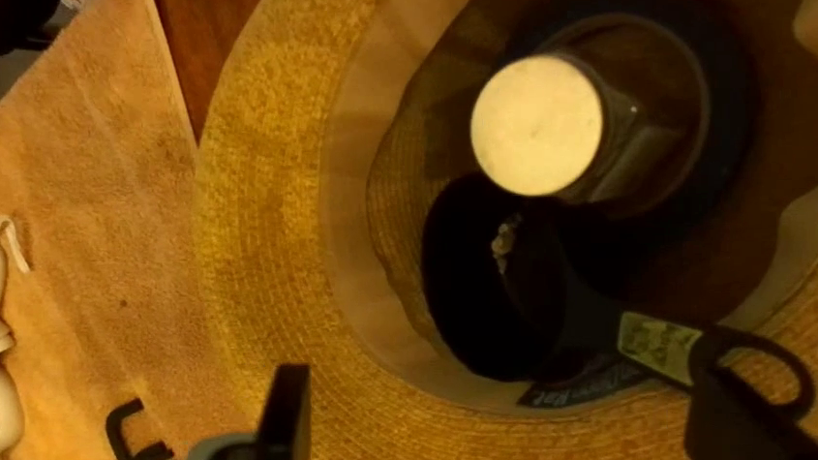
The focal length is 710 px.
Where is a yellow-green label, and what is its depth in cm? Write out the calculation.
Pixel: (657, 347)
Endpoints: (618, 338), (689, 357)
Span in pixels = √((689 − 618)² + (357 − 338)²) = 73 px
True span ≈ 2.3 cm
Depth = focal length × true span ÷ span in pixels = 710 × 2.3 ÷ 73 = 22.4 cm
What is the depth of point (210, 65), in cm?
45.1
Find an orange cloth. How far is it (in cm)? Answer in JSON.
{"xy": [97, 215], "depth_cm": 53.8}
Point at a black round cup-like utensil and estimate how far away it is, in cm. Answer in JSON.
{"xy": [478, 292], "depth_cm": 32.0}
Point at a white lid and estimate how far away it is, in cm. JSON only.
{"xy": [536, 127], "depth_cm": 22.0}
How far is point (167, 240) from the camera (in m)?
0.50
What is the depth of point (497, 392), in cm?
26.4
